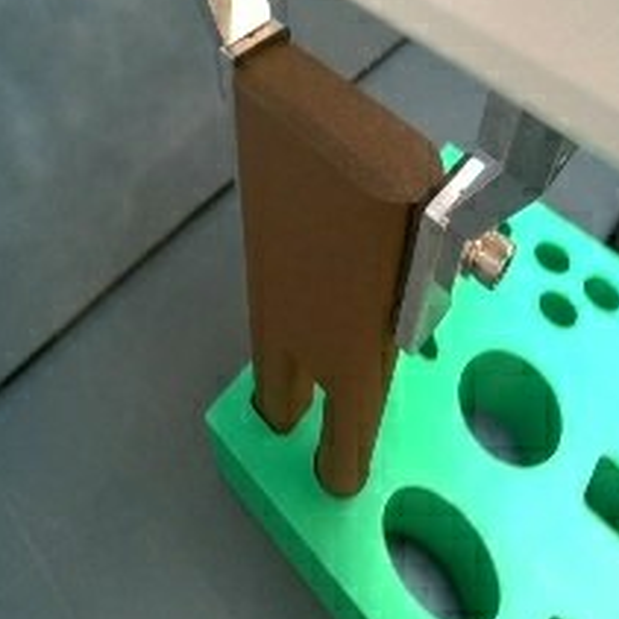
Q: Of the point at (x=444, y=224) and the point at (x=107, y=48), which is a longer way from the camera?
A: point at (x=107, y=48)
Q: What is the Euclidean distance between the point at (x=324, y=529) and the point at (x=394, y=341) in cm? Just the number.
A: 8.8
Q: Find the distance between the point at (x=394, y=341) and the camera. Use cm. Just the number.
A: 14.9
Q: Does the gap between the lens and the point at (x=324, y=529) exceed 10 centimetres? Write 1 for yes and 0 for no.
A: 1
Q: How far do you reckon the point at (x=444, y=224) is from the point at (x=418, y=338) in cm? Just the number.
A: 3.2
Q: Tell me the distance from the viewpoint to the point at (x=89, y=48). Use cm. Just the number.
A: 31.5
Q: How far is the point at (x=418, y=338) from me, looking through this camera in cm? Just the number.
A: 13.3
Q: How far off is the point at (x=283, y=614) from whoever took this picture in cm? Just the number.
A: 23.0
